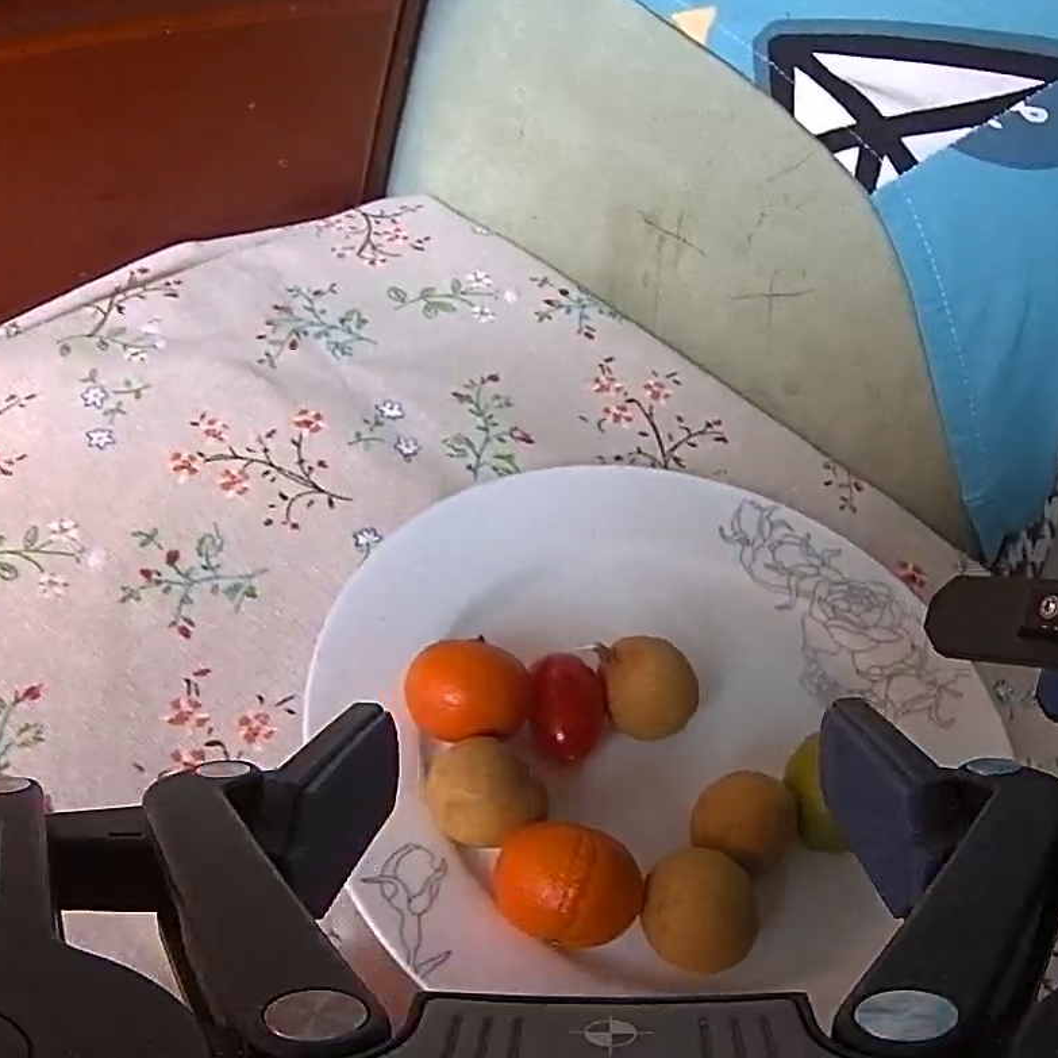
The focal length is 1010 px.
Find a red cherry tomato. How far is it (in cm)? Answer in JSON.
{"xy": [562, 681], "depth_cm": 25.6}
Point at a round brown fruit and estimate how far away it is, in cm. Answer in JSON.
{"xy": [697, 895], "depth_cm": 21.2}
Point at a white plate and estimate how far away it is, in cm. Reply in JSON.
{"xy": [788, 620], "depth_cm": 31.7}
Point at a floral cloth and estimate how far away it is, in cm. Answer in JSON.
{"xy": [68, 554], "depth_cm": 26.5}
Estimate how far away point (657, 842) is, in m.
0.248
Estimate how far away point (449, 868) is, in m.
0.222
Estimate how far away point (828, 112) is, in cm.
33.3
